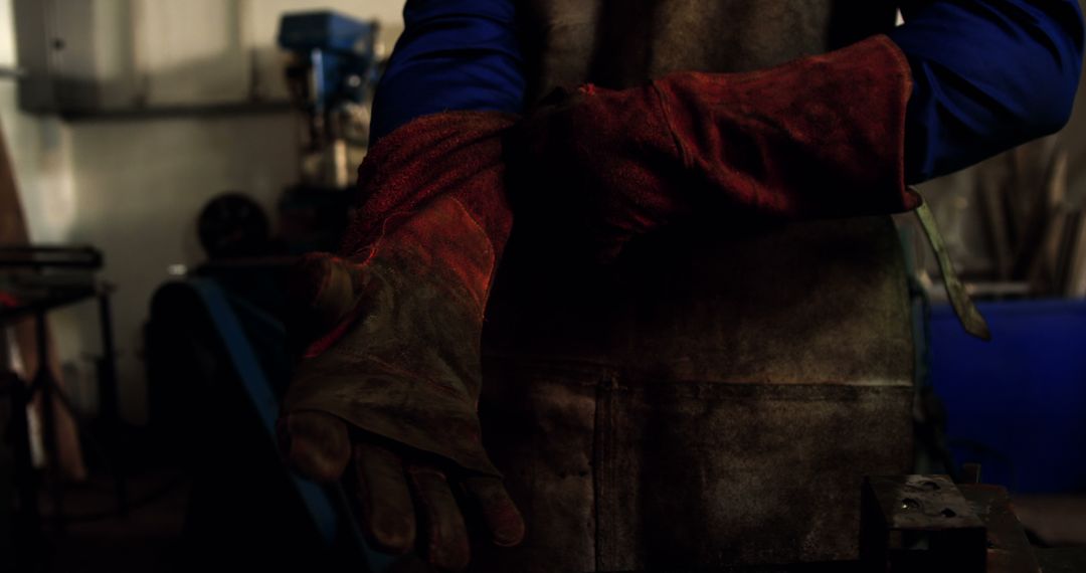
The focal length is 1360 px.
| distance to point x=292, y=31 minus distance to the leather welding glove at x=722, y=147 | 2.0 meters. |
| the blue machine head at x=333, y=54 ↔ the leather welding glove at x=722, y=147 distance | 2.2 meters. |
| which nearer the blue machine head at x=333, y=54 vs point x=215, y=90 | The blue machine head at x=333, y=54. |
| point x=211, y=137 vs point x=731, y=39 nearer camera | Point x=731, y=39. |
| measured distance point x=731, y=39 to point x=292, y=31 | 2.0 meters. |
